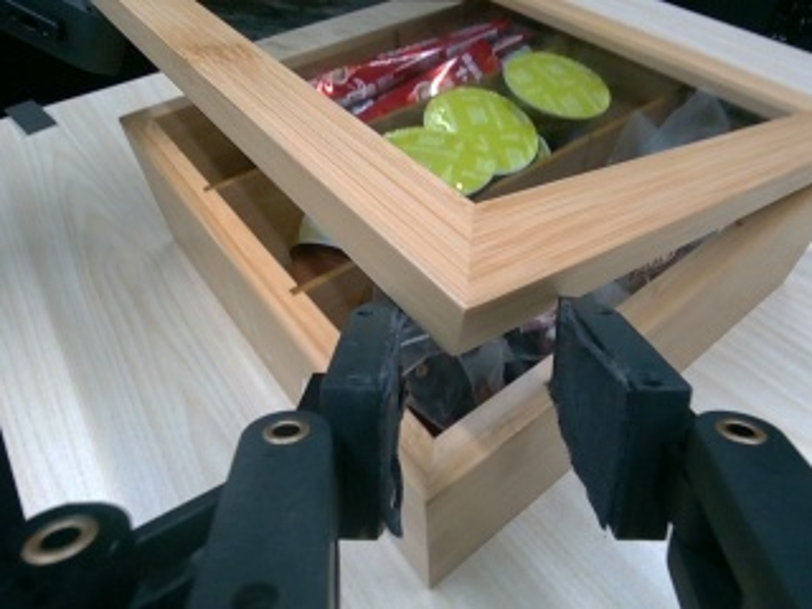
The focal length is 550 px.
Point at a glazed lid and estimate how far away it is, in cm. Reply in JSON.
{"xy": [551, 82], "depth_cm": 26.4}
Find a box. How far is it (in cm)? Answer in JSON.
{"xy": [303, 156], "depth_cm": 11.3}
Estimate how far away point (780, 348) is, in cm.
25.1
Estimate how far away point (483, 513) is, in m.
0.168
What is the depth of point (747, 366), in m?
0.245
